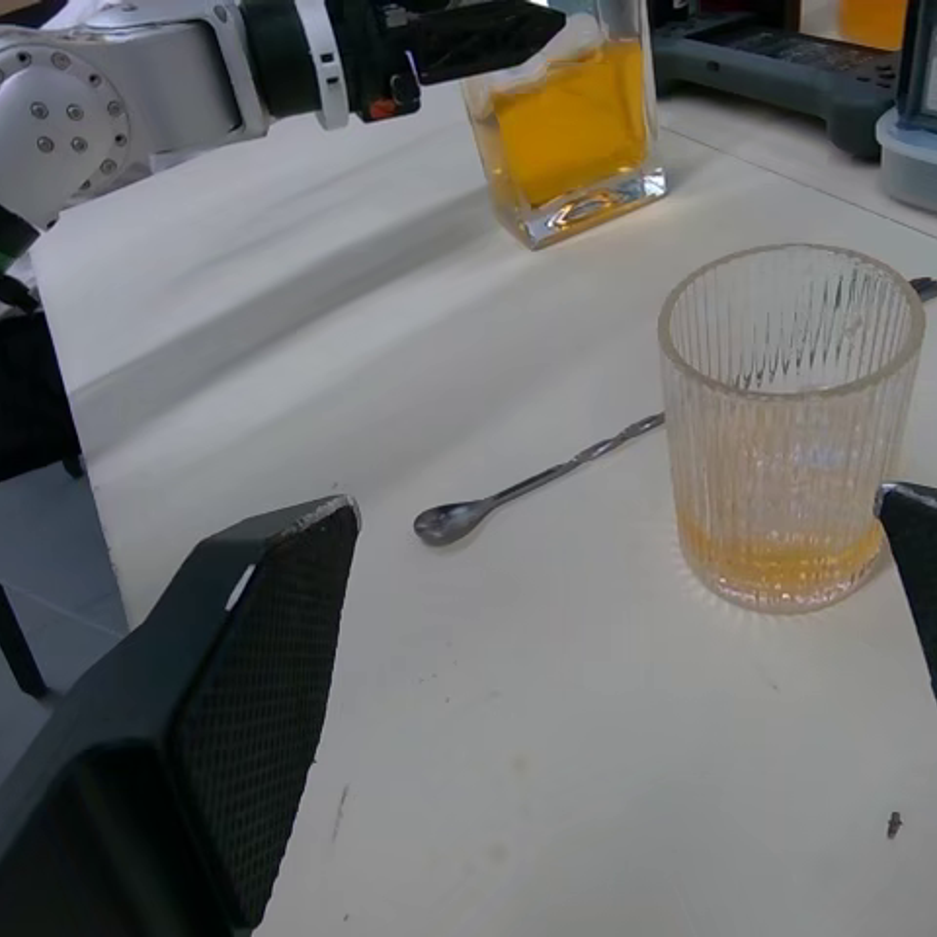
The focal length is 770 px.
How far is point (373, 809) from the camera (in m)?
0.219
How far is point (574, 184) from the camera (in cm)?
40.9
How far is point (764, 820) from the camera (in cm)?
20.1
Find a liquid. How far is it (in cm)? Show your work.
Position in the image: (557, 135)
Edge pixels: (482, 160), (642, 96)
Size in the image = √((642 − 482)² + (160 − 96)²) = 172 px
Actual size ≈ 8.8 cm
Depth = focal length × actual size / size in the image = 770 × 8.8 / 172 = 39.4 cm
